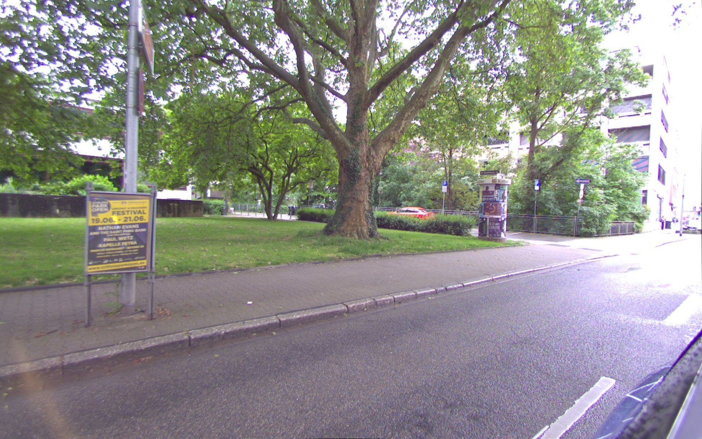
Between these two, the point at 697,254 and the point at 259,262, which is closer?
the point at 259,262

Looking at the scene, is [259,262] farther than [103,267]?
Yes

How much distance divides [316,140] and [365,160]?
14140 millimetres

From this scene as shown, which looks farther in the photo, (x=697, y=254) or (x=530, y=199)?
(x=530, y=199)

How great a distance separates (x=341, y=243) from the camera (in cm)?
1111

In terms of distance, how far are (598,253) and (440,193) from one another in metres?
19.8

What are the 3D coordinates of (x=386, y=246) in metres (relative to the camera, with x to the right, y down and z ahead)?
(1.23, 0.92, 11.17)

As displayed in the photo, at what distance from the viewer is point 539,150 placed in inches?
1087

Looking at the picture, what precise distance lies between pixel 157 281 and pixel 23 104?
30.3 feet

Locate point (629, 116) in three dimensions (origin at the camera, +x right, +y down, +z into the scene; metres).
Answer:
(30.04, -10.05, 38.51)

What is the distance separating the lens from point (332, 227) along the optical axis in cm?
1213

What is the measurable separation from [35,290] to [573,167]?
27420mm

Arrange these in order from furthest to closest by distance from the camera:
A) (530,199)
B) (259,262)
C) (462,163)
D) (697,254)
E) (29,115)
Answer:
(462,163) > (530,199) > (697,254) > (29,115) > (259,262)

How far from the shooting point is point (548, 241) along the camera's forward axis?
18.6 metres

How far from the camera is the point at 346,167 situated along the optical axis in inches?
477

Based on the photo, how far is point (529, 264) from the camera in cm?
1045

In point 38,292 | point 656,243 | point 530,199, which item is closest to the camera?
point 38,292

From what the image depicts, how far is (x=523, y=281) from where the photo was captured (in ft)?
27.1

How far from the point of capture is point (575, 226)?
22.7 metres

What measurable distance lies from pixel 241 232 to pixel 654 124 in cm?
4354

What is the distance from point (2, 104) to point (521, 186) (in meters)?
27.2

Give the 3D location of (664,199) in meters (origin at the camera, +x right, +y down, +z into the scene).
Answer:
(39.45, -1.93, 45.05)

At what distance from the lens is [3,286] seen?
17.8 feet
